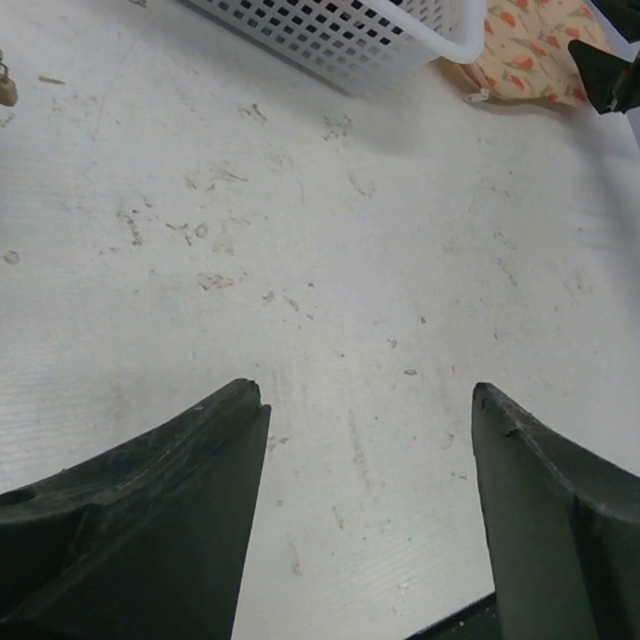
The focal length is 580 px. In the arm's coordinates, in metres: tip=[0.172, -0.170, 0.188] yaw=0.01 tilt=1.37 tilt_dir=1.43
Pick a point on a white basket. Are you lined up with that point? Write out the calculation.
White basket: pixel (358, 40)
Spot straight below the gripper: (152, 484)
Gap right in the image ~ 0.064 m
Gap up in the image ~ 0.289 m
Image right, in the arm's axes = (cos(yaw), sin(yaw)) = (cos(0.01), sin(0.01)) = (1.000, 0.010)
Image up, in the arm's axes = (-sin(yaw), cos(yaw)) = (-0.010, 1.000)
Move = gap right * image right + gap up * image up = 0.064 * (1.000, 0.010) + 0.289 * (-0.010, 1.000) = (0.061, 0.290) m
New position = tip + move = (0.172, -0.170) + (0.061, 0.290) = (0.233, 0.120) m
Distance to move = sqrt(0.061**2 + 0.290**2) = 0.296 m
Lined up (within 0.02 m)? 0.296 >= 0.02, so no
